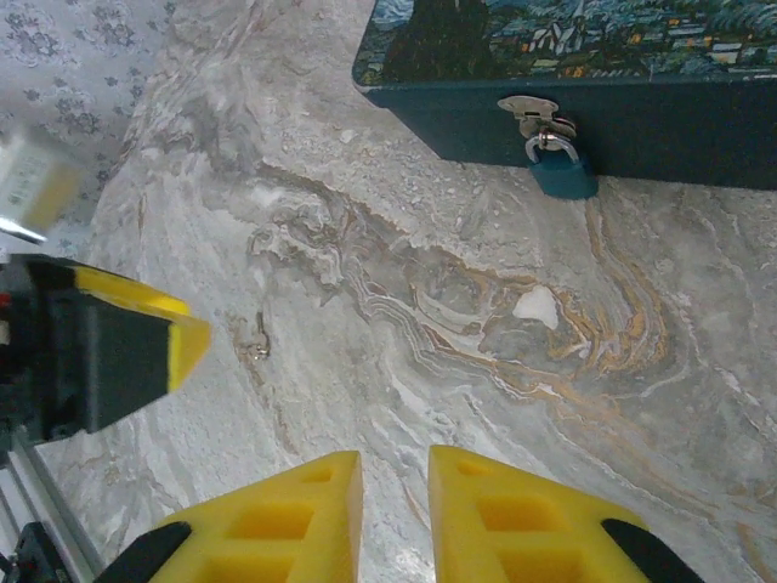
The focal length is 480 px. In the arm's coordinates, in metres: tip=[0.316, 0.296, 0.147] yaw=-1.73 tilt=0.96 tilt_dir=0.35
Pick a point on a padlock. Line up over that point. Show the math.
Padlock: pixel (562, 170)
Where the gripper would land: (576, 466)
Error right in the picture ≈ 0.020 m (measured parallel to the ground, though from here the point appears left of the landing spot)
Error up in the picture ≈ 0.116 m
Picture right, in the arm's axes = (cos(yaw), sin(yaw)) = (cos(-1.73), sin(-1.73)) = (-0.159, -0.987)
Picture up, in the arm's axes = (-sin(yaw), cos(yaw)) = (0.987, -0.159)
Move = error right × picture right + error up × picture up = 0.020 × (-0.159, -0.987) + 0.116 × (0.987, -0.159) = (0.111, -0.038) m
Target = tip + move = (0.316, 0.296) + (0.111, -0.038) = (0.427, 0.258) m
Distance to move = √(0.111² + (-0.038)²) = 0.117 m
Already lined up (within 0.02 m)? 0.117 ≥ 0.02, so no
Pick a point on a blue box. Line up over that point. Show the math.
Blue box: pixel (680, 128)
Where the gripper would land: (576, 466)
Error right in the picture ≈ 0.062 m
Error up in the picture ≈ 0.103 m
Picture right, in the arm's axes = (cos(yaw), sin(yaw)) = (cos(-1.73), sin(-1.73)) = (-0.159, -0.987)
Picture up, in the arm's axes = (-sin(yaw), cos(yaw)) = (0.987, -0.159)
Move = error right × picture right + error up × picture up = 0.062 × (-0.159, -0.987) + 0.103 × (0.987, -0.159) = (0.092, -0.078) m
Target = tip + move = (0.316, 0.296) + (0.092, -0.078) = (0.408, 0.218) m
Distance to move = √(0.092² + (-0.078)²) = 0.121 m
Already lined up (within 0.02 m)? 0.121 ≥ 0.02, so no
